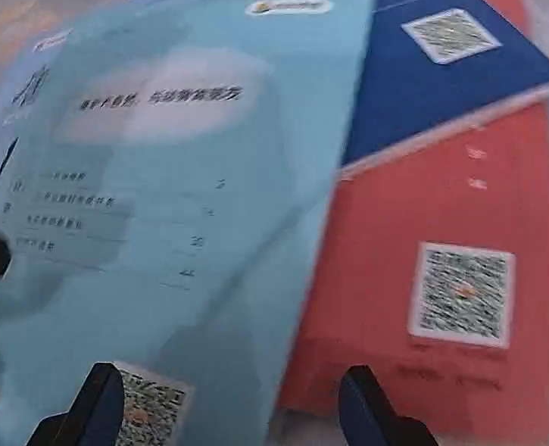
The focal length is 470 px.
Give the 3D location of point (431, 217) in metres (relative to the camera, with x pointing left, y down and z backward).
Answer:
(-0.052, -0.002, -0.149)

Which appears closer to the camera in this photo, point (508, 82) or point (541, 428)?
point (541, 428)

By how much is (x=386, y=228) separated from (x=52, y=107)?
17.3 cm

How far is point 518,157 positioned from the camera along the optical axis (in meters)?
0.15

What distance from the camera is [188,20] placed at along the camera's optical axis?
21.1cm

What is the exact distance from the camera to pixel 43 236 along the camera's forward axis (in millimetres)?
173

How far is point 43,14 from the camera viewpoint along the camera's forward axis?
0.33 meters

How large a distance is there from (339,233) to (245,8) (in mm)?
119

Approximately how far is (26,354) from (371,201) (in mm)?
136

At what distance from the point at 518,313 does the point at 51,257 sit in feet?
0.55

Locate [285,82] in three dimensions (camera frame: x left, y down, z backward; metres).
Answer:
(-0.005, -0.053, -0.173)

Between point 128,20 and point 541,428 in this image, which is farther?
point 128,20

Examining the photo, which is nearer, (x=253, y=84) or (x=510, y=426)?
(x=510, y=426)

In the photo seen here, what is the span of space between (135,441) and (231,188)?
3.43 inches

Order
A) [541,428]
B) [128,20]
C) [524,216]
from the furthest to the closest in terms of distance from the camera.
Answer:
[128,20], [524,216], [541,428]

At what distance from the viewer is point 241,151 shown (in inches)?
6.35

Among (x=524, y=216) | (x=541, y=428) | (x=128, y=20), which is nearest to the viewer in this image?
(x=541, y=428)

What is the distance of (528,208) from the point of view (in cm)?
14.2

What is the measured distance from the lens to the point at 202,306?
0.457 feet

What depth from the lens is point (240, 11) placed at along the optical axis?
0.663 ft

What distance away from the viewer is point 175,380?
13.1cm

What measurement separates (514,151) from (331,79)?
0.239 ft

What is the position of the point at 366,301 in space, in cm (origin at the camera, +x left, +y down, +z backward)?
(-2.9, 2.4, -14.2)
